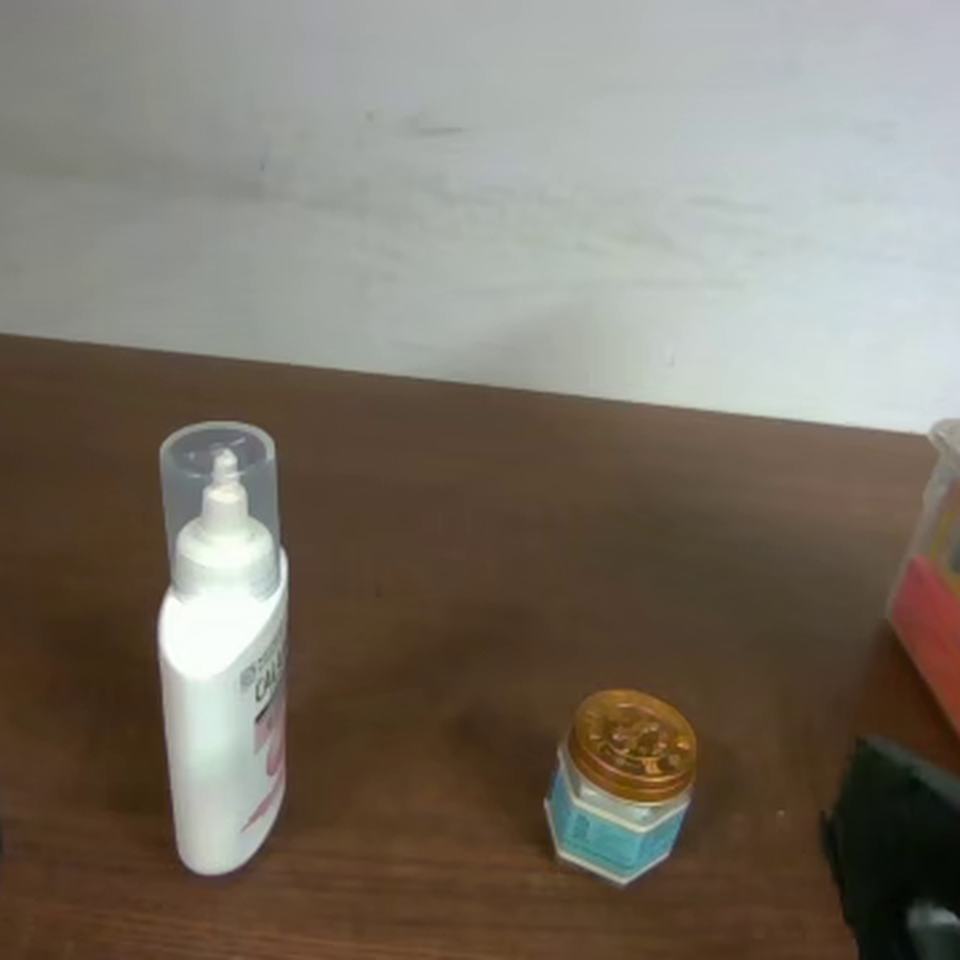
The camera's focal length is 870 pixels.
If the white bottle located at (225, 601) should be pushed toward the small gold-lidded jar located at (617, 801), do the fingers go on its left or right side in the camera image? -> left
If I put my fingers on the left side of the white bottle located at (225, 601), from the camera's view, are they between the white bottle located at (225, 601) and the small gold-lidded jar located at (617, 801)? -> no
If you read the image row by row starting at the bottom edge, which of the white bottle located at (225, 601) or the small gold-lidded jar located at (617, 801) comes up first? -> the small gold-lidded jar
